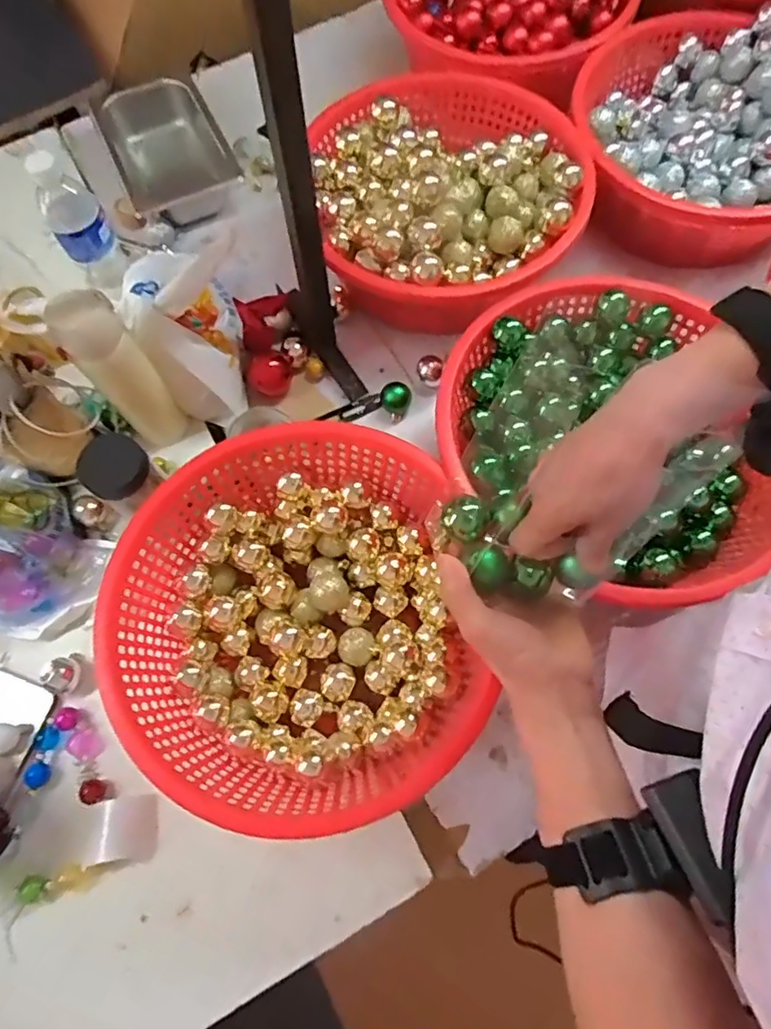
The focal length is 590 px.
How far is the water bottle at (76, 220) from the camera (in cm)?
71.5
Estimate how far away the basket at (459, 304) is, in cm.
76.3
